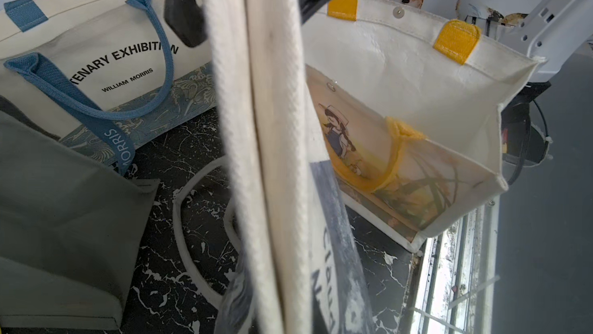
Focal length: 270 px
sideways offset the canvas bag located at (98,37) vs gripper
26.4 cm left, roughly.
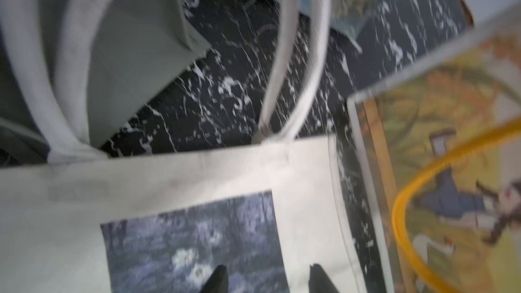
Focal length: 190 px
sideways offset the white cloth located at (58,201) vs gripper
17.1 cm left, roughly.
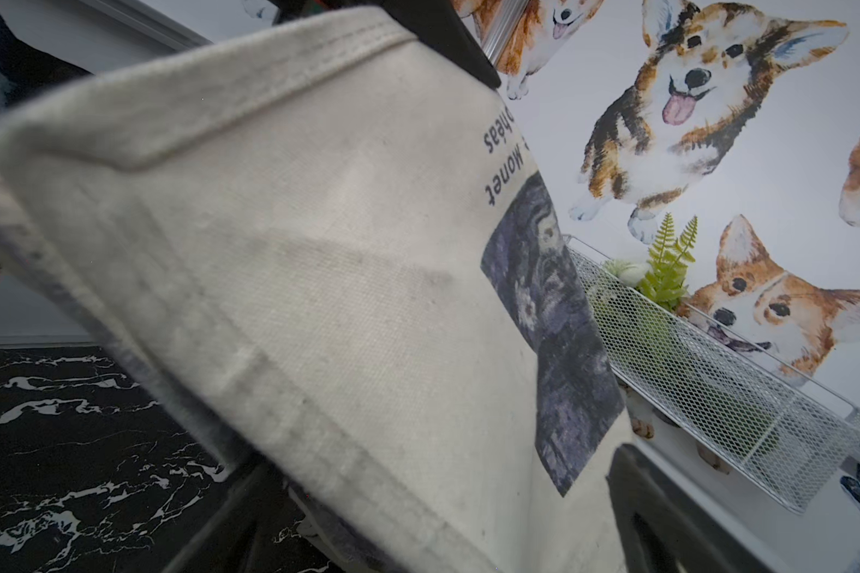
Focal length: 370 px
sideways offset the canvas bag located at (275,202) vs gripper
4.1 cm left, roughly.
